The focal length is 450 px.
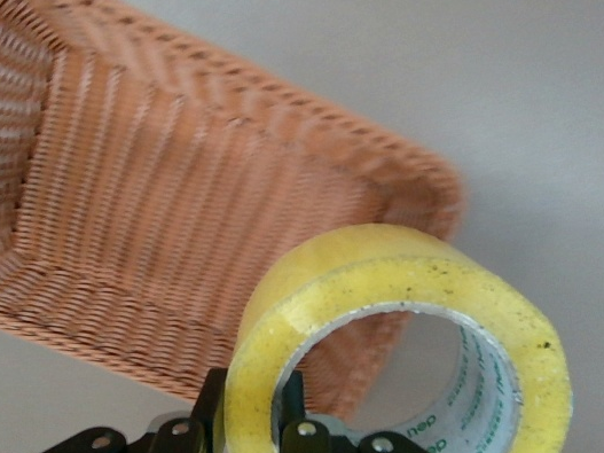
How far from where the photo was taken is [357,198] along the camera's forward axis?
361mm

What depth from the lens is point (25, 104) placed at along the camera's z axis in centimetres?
32.0

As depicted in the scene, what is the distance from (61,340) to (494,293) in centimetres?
31.2

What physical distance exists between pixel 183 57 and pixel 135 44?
0.037 m

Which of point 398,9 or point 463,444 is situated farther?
point 398,9

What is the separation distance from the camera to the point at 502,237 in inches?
15.02

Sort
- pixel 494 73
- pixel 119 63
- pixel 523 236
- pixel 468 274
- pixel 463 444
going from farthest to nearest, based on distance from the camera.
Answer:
pixel 523 236, pixel 494 73, pixel 119 63, pixel 463 444, pixel 468 274

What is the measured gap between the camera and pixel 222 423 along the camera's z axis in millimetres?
144

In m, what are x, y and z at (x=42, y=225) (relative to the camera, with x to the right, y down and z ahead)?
(-0.213, -0.001, 0.354)

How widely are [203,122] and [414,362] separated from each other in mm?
281

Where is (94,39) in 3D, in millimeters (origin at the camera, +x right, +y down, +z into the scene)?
(-143, -128, 302)

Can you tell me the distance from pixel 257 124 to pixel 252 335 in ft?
0.750

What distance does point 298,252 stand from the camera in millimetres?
168

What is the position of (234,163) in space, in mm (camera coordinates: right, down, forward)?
(-54, -49, 350)

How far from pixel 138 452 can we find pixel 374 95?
11.83 inches

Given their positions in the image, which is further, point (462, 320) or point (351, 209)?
point (351, 209)

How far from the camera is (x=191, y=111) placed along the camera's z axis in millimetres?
339

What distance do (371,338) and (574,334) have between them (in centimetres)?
20.9

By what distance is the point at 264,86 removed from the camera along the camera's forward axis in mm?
284

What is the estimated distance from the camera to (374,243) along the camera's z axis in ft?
0.482

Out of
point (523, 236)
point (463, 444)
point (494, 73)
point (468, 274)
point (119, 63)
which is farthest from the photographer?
point (523, 236)

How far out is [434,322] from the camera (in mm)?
399

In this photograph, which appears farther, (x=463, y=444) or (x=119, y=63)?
(x=119, y=63)
